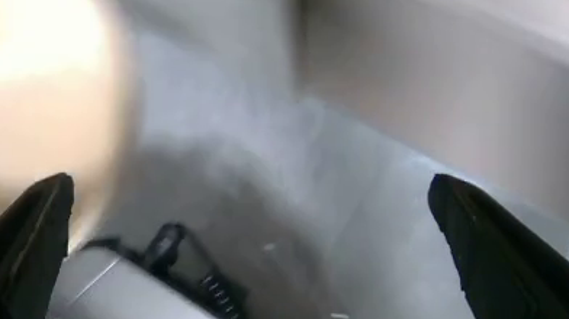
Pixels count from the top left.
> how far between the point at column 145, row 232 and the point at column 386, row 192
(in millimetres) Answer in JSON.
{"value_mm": 342}
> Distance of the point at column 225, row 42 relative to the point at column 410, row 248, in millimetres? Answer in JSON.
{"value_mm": 365}
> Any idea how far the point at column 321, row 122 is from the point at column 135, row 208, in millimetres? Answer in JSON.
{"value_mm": 294}
